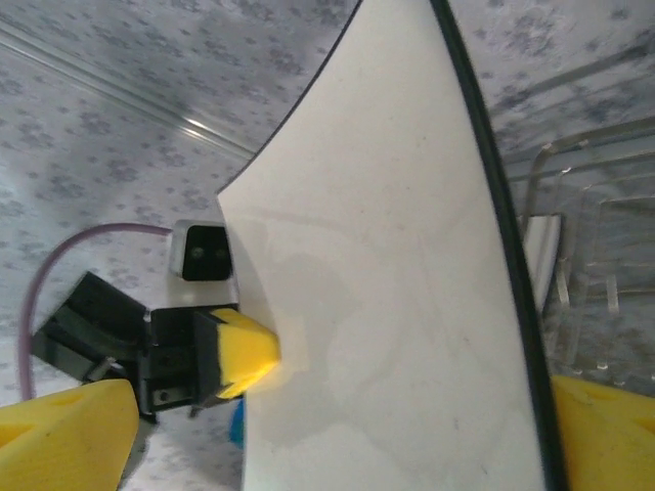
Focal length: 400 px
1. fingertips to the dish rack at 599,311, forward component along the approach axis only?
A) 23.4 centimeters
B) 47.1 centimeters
A) 23.4 centimeters
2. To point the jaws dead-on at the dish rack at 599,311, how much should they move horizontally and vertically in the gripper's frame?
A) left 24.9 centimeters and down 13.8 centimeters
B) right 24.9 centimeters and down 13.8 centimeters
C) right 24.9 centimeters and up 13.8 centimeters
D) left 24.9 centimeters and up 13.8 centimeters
B) right 24.9 centimeters and down 13.8 centimeters
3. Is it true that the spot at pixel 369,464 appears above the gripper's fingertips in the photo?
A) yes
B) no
B) no
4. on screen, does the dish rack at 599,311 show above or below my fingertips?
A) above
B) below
A) above
